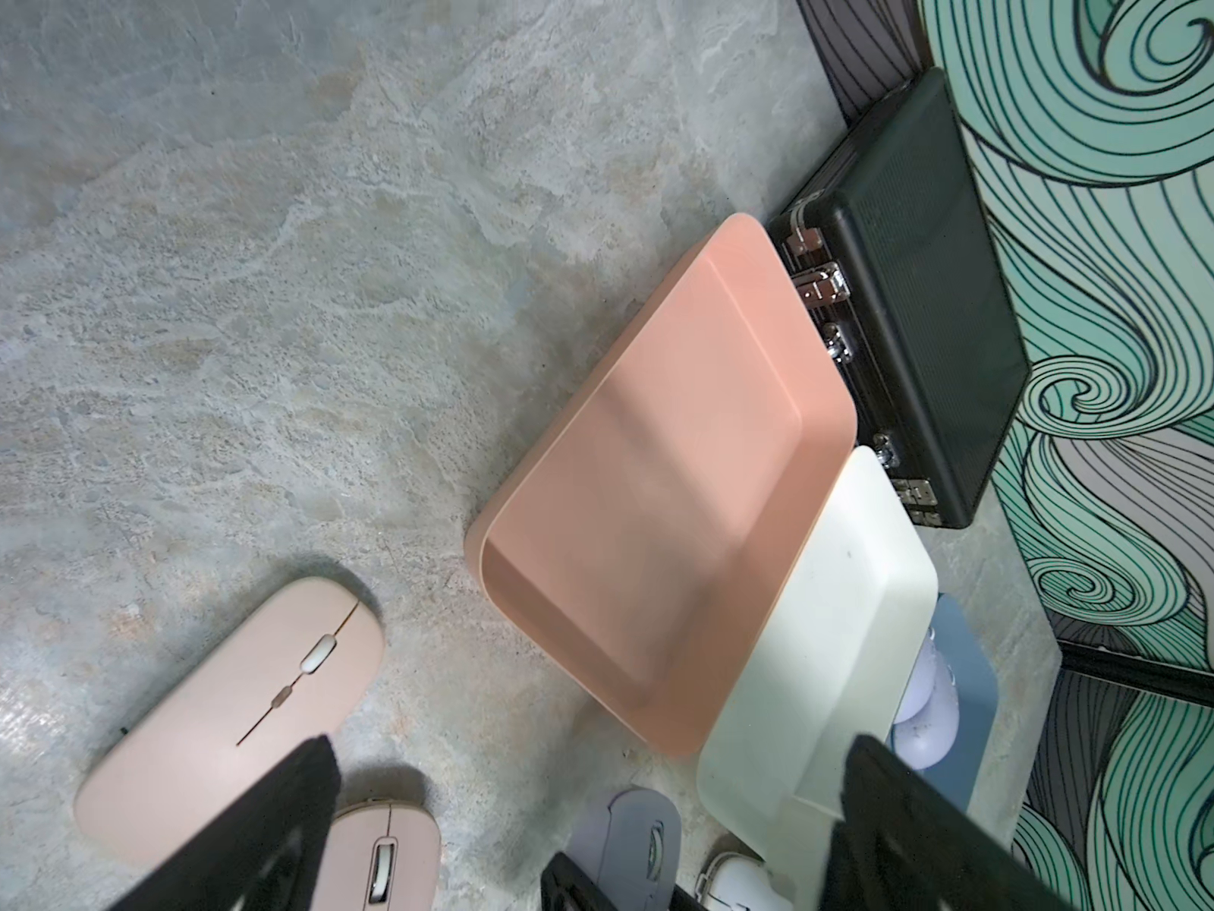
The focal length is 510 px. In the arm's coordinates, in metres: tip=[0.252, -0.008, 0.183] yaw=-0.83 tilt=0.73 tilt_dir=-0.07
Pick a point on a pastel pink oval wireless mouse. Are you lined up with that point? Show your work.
Pastel pink oval wireless mouse: pixel (281, 685)
Spot straight below the gripper: (385, 582)
Gap right in the image ~ -0.044 m
Gap up in the image ~ -0.029 m
Image right, in the arm's axes = (cos(yaw), sin(yaw)) = (cos(-0.83), sin(-0.83)) = (0.675, -0.738)
Image up, in the arm's axes = (-sin(yaw), cos(yaw)) = (0.738, 0.675)
Move = gap right * image right + gap up * image up = -0.044 * (0.675, -0.738) + (-0.029) * (0.738, 0.675) = (-0.051, 0.013) m
New position = tip + move = (0.252, -0.008) + (-0.051, 0.013) = (0.201, 0.005) m
Length of the move = sqrt((-0.051)**2 + 0.013**2) = 0.053 m
Lined up (within 0.02 m)? 0.053 >= 0.02, so no
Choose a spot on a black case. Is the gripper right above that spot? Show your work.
Black case: pixel (882, 241)
Spot straight below the gripper: (385, 582)
Gap right in the image ~ 0.316 m
Gap up in the image ~ 0.199 m
Image right, in the arm's axes = (cos(yaw), sin(yaw)) = (cos(-0.83), sin(-0.83)) = (0.675, -0.738)
Image up, in the arm's axes = (-sin(yaw), cos(yaw)) = (0.738, 0.675)
Move = gap right * image right + gap up * image up = 0.316 * (0.675, -0.738) + 0.199 * (0.738, 0.675) = (0.360, -0.099) m
New position = tip + move = (0.252, -0.008) + (0.360, -0.099) = (0.612, -0.107) m
Length of the move = sqrt(0.360**2 + (-0.099)**2) = 0.373 m
Lined up (within 0.02 m)? 0.373 >= 0.02, so no
